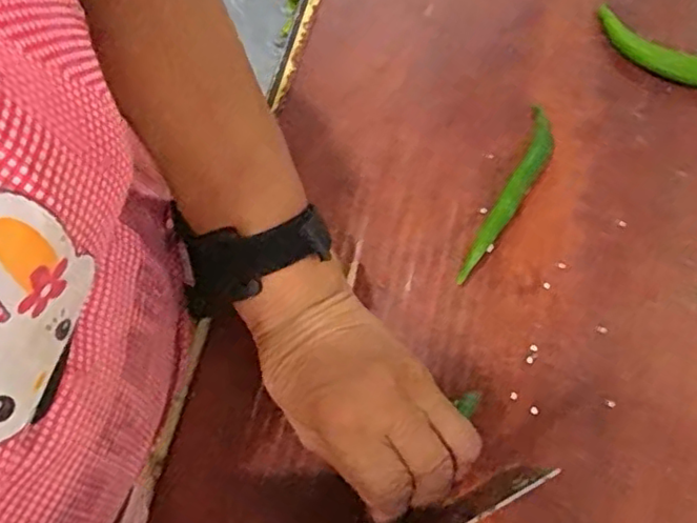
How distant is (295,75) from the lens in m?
0.455

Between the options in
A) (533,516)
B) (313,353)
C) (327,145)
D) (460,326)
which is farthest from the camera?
(327,145)

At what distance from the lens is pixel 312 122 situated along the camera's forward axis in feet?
1.427

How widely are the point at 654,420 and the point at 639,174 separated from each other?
155mm

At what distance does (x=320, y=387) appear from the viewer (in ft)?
0.984

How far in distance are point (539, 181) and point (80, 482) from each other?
30.2 centimetres

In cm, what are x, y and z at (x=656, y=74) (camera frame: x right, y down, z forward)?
(20.7, -12.5, 43.9)

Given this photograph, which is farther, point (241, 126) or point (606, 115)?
point (606, 115)

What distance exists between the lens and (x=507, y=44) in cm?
46.0

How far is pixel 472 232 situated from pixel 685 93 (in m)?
0.179

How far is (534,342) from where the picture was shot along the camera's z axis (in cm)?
37.7

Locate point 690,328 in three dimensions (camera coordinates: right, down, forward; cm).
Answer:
(19.8, 3.9, 37.9)

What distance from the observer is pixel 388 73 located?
0.456 m

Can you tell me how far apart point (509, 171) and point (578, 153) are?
0.048 m

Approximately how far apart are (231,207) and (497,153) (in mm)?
198

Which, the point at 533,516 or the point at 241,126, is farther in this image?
the point at 533,516

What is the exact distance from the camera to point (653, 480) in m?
0.344

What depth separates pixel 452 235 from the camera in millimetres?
402

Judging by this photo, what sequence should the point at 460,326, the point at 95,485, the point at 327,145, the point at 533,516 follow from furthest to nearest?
the point at 327,145 → the point at 460,326 → the point at 533,516 → the point at 95,485

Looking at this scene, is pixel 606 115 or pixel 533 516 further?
pixel 606 115

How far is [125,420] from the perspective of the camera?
0.293m

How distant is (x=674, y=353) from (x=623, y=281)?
4.9 centimetres

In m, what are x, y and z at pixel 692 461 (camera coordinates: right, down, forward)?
(0.182, 0.106, 0.347)
